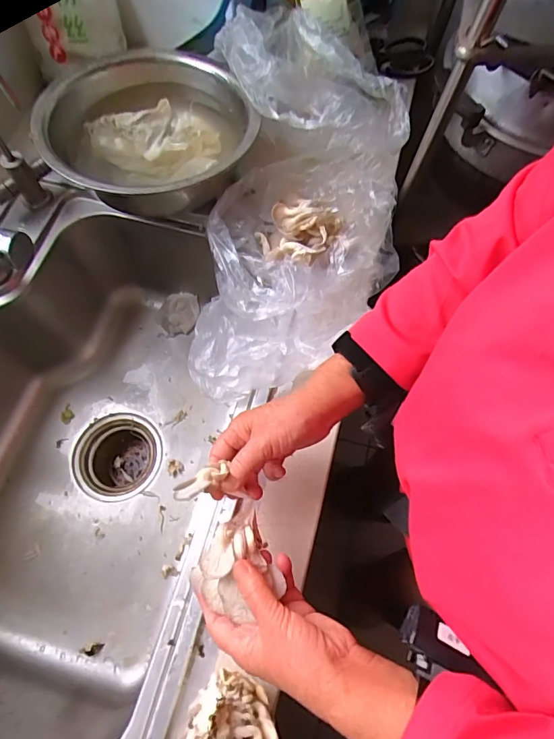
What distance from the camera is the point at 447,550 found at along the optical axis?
0.879 feet

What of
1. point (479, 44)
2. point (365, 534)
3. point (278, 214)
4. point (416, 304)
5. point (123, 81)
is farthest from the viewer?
point (365, 534)

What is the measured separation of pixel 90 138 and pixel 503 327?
1.903 feet

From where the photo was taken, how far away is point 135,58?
23.07 inches

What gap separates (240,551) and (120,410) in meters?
0.422

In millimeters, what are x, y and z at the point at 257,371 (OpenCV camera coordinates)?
(-23, 3, 486)

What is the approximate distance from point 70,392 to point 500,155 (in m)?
0.744

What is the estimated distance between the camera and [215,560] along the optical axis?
36.3 centimetres

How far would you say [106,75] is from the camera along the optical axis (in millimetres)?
572

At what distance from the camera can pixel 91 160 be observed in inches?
22.90

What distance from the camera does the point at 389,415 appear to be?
393 mm

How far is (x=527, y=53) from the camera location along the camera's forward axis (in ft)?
1.404

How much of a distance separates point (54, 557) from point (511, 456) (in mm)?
640

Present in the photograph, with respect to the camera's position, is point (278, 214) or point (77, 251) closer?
point (278, 214)

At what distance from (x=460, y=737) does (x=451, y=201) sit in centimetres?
68.2

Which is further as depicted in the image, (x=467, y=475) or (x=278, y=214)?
(x=278, y=214)

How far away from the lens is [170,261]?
0.680 meters

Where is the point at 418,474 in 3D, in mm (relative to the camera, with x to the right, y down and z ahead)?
(97, 72, 294)

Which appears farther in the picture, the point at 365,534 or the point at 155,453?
the point at 365,534

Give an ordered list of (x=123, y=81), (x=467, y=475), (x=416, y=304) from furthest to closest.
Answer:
(x=123, y=81)
(x=416, y=304)
(x=467, y=475)

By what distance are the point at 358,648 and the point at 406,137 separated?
556 mm

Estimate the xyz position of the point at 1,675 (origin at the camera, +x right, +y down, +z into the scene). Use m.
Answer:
(-0.348, 0.386, 0.541)

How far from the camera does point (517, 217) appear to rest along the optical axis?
0.306 metres
